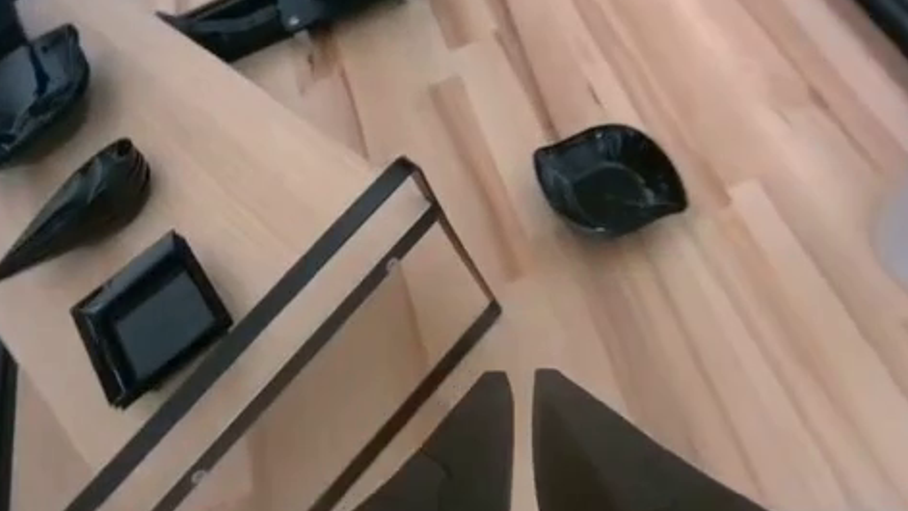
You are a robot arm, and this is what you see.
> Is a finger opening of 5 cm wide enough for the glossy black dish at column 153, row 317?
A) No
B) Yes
A
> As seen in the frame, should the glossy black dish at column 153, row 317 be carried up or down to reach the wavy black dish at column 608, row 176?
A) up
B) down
A
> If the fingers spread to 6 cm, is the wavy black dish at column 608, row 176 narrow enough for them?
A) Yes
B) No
B
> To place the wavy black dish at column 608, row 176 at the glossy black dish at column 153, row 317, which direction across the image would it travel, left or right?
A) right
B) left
B
